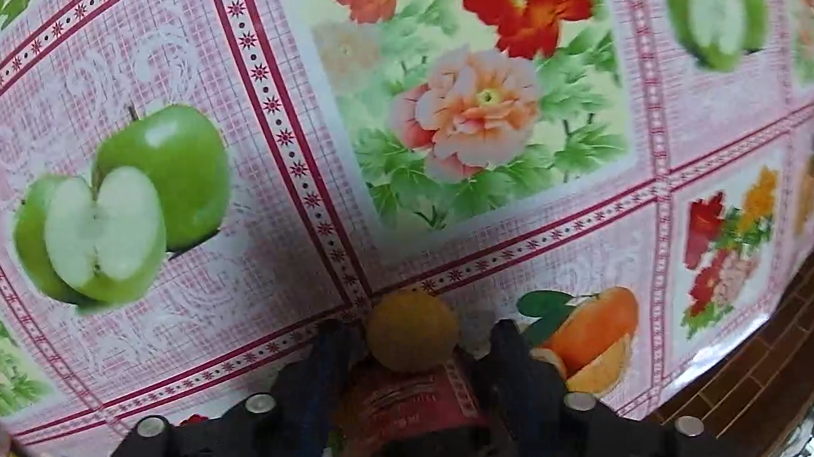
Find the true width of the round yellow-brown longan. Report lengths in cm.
3 cm.
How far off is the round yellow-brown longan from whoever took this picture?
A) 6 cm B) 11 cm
B)
